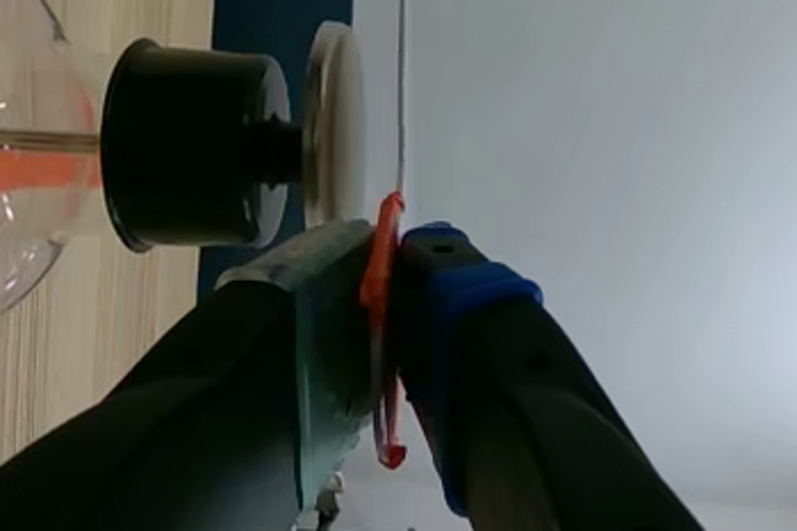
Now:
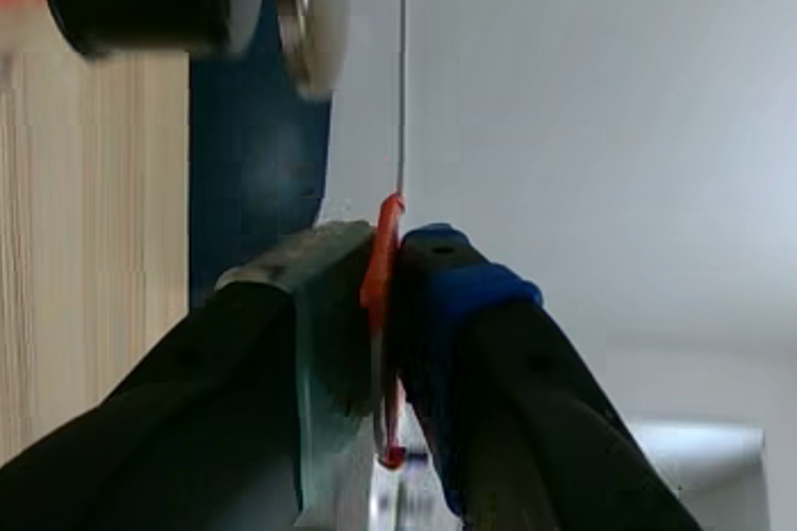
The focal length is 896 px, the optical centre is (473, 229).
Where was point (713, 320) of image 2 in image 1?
[716, 466]
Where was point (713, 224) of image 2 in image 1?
[712, 368]
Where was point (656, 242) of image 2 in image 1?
[655, 387]
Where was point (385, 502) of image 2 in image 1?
out of view
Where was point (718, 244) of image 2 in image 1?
[717, 389]
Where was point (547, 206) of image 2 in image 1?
hidden
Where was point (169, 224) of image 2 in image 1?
hidden
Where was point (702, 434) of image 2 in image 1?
out of view
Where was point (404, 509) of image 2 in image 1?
out of view
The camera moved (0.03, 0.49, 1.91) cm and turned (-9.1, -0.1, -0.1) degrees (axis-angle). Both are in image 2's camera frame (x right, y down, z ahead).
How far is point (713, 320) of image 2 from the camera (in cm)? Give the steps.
Same point in image 1: (716, 466)
Lens distortion: small
Corrected for the turn = (716, 466) rotated by (9.1, 0.1, 0.1) degrees = (710, 319)
Disparity in x = 710 - 713 = -3 px, too small to triangulate
Estimated depth ≈ 240.0 cm
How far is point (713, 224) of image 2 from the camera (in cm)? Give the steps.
Same point in image 1: (712, 368)
Lens distortion: small
Corrected for the turn = (712, 368) rotated by (9.1, 0.1, 0.1) degrees = (711, 225)
Disparity in x = 711 - 713 = -2 px, too small to triangulate
Estimated depth ≈ 193.9 cm
